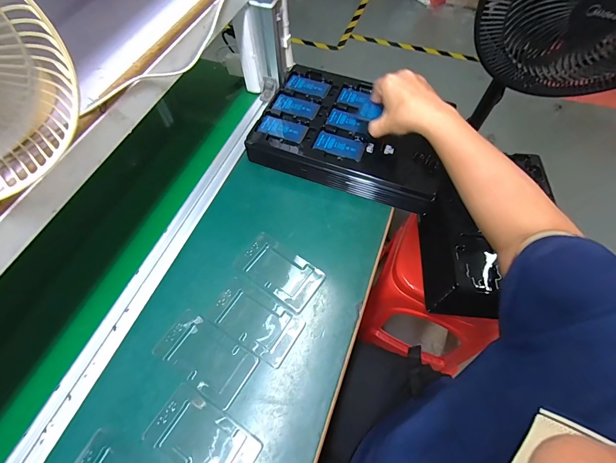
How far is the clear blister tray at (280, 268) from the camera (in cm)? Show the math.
Opposite edges: (246, 248), (314, 295)
Real size ~ 12.6 cm
Size in pixels = sqrt((314 - 246)**2 + (295 - 248)**2) = 83 px
Focal length ~ 310 px
Depth = focal length * real size / size in pixels = 310 * 12.6 / 83 = 47.1 cm
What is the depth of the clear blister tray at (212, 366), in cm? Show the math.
Opposite edges: (169, 330), (242, 387)
Real size ~ 12.5 cm
Size in pixels = sqrt((242 - 169)**2 + (387 - 330)**2) = 93 px
Depth = focal length * real size / size in pixels = 310 * 12.5 / 93 = 41.7 cm
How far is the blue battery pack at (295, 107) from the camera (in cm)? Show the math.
Opposite edges: (274, 101), (317, 113)
Real size ~ 8.4 cm
Size in pixels = sqrt((317 - 274)**2 + (113 - 101)**2) = 45 px
Depth = focal length * real size / size in pixels = 310 * 8.4 / 45 = 57.9 cm
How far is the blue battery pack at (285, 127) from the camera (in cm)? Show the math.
Opposite edges: (260, 123), (305, 135)
Real size ~ 8.5 cm
Size in pixels = sqrt((305 - 260)**2 + (135 - 123)**2) = 47 px
Depth = focal length * real size / size in pixels = 310 * 8.5 / 47 = 56.1 cm
